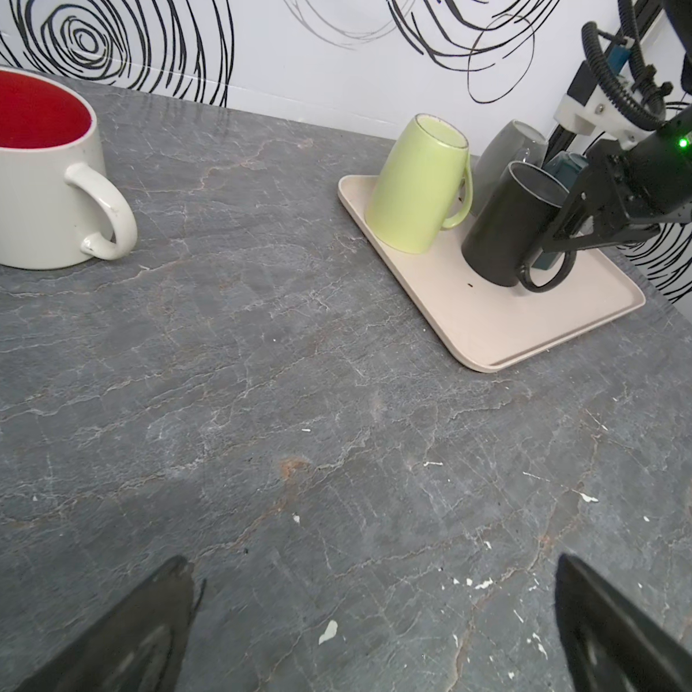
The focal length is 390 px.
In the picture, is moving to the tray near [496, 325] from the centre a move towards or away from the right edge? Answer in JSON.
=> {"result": "towards"}
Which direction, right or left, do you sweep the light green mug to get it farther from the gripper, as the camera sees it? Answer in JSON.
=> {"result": "right"}
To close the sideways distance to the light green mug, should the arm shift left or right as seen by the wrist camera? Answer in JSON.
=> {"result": "right"}
